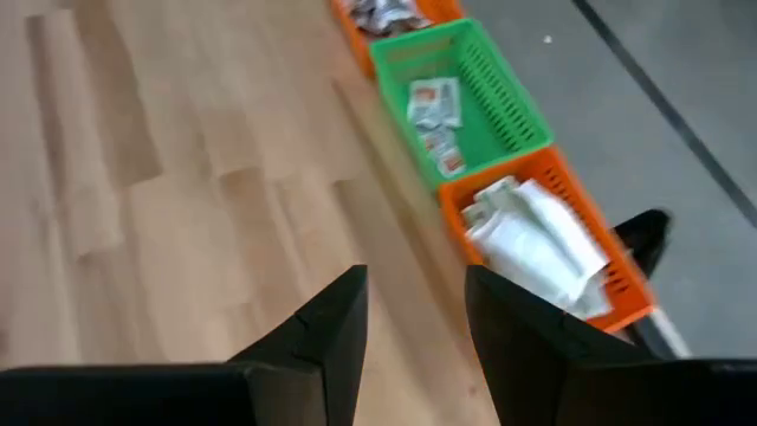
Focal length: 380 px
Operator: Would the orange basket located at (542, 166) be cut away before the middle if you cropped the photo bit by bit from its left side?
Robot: no
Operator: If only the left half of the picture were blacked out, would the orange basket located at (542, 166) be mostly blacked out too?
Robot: no
